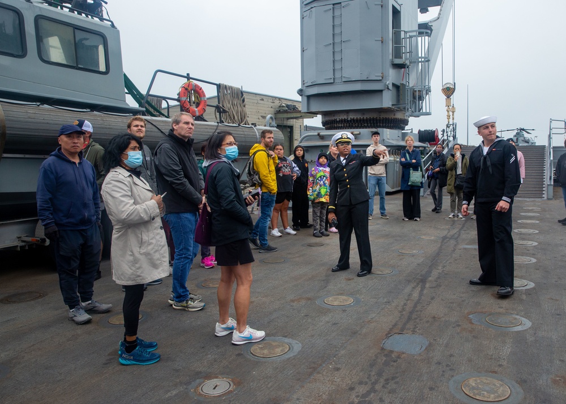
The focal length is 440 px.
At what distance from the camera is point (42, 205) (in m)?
4.07

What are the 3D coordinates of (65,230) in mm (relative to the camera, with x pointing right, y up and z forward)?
(-2095, -270, 4203)

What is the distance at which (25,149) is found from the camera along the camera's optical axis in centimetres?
570

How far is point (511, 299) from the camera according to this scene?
4.52 metres

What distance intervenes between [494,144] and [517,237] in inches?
142

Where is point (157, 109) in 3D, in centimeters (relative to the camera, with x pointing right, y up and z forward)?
(-288, 212, 1000)

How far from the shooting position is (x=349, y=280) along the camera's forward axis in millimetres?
5383

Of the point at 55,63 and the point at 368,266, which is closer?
the point at 368,266

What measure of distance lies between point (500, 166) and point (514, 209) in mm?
7461

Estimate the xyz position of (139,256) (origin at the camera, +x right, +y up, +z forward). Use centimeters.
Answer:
(-108, -41, 330)

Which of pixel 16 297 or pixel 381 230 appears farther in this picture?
pixel 381 230

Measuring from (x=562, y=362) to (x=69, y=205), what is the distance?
14.3 feet

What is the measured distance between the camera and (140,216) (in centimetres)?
323

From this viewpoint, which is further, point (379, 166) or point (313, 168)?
point (379, 166)

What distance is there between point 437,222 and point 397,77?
7998 mm

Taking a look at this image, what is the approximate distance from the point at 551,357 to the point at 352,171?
3.16 metres

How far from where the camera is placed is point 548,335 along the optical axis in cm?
359

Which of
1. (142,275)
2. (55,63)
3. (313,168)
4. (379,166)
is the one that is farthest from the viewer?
(379,166)

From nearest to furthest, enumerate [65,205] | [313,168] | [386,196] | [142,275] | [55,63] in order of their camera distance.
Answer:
[142,275], [65,205], [55,63], [313,168], [386,196]

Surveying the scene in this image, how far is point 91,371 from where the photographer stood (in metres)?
3.23

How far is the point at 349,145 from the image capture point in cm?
577

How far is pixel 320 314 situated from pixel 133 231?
6.43ft

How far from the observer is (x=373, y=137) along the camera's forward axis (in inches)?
368
